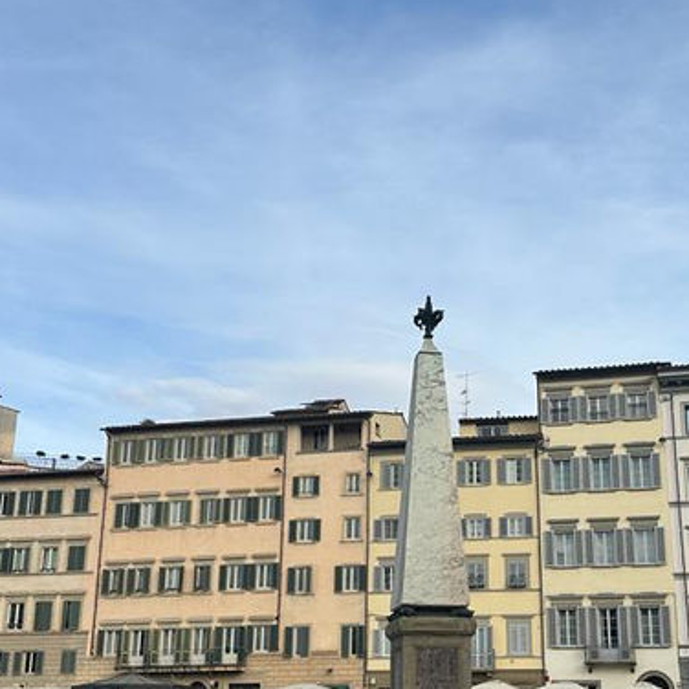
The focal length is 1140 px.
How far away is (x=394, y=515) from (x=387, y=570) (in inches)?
107

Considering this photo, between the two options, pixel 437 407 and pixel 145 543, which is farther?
pixel 145 543

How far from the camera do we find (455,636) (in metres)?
25.6

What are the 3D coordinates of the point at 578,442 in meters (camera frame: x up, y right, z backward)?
(-4.73, 11.28, -54.17)

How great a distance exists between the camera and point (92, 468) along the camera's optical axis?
2454 inches

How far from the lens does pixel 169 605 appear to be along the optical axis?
2274 inches

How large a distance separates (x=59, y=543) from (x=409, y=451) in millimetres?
37160

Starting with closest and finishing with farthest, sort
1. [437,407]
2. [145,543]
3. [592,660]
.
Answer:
[437,407] → [592,660] → [145,543]

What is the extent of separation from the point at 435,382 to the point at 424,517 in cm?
379

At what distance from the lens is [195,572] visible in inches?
2283

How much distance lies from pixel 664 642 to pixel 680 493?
6992 mm

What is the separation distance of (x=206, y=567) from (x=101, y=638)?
6428 mm

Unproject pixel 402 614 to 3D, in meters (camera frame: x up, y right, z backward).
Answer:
(-6.23, 1.32, -25.85)

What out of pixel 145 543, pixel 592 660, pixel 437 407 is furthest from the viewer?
pixel 145 543

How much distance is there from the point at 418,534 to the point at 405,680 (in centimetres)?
349

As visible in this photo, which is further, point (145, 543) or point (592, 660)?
point (145, 543)

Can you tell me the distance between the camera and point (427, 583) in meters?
26.2

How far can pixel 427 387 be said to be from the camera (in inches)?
1146

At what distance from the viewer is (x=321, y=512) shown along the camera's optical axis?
56.9 m

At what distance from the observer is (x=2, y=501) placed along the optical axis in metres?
61.9

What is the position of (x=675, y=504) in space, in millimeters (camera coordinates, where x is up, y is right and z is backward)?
(-7476, 15445, -51880)

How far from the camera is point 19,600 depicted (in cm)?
5989
